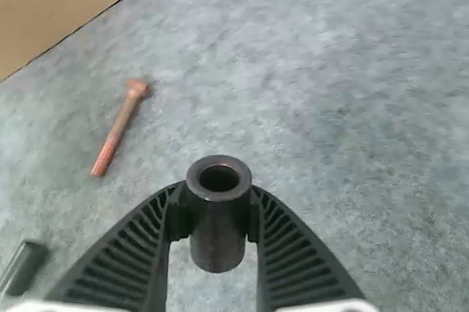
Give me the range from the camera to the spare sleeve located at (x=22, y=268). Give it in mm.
246mm, roughly.
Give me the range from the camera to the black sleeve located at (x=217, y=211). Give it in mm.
110mm, roughly.
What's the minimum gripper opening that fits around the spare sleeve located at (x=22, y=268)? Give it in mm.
It measures about 18mm.
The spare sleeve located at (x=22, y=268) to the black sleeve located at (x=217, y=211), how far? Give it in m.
Roughly 0.203m in a straight line.
